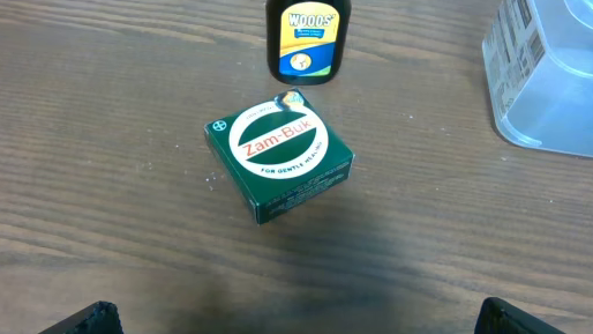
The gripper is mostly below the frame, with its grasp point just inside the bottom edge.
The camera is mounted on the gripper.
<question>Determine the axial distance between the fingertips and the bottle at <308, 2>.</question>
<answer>173 mm along the approach axis.</answer>
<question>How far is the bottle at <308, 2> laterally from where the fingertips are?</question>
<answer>From here, 11 mm right.</answer>
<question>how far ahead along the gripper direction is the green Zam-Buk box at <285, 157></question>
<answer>Roughly 124 mm ahead of the tips.</answer>
